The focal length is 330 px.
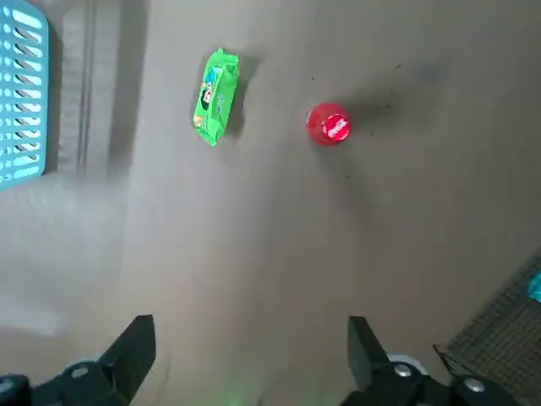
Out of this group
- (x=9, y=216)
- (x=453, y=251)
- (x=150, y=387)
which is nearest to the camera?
(x=453, y=251)

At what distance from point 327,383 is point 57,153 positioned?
2.056 feet

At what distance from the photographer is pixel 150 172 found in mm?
529

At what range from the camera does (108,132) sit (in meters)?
0.517

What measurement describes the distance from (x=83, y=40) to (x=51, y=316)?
0.496 m

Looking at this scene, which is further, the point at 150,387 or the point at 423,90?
the point at 150,387

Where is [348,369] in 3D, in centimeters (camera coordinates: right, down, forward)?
(14.2, 30.5, 60.3)

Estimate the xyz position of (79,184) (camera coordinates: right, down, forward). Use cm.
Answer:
(-32.2, -3.3, 54.3)

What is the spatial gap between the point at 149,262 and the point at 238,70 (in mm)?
354

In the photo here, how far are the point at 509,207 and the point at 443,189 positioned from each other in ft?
0.356

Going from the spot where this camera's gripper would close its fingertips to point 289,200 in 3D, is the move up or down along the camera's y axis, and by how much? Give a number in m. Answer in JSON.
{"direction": "up", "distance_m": 0.060}

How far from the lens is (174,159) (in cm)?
52.2

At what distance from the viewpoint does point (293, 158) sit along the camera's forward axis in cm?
50.9

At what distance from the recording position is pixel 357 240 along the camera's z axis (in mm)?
537

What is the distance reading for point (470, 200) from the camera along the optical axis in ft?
1.668

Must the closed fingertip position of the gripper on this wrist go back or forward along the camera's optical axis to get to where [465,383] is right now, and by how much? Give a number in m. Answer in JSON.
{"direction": "back", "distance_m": 0.066}

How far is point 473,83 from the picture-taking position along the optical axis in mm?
464

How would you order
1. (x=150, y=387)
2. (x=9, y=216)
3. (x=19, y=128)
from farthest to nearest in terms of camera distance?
(x=150, y=387) → (x=9, y=216) → (x=19, y=128)

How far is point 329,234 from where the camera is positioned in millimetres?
537

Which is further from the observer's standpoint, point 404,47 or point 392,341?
point 392,341

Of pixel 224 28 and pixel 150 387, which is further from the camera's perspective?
pixel 150 387

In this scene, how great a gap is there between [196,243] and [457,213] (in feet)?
1.401

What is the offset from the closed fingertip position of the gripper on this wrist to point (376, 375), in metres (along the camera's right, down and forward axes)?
(0.040, -0.004, -0.059)

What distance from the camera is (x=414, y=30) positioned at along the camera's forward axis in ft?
1.482

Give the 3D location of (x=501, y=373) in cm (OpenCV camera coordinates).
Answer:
(41.3, 30.4, 58.4)

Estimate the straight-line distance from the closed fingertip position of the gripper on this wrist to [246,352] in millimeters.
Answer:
505

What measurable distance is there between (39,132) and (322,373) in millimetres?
630
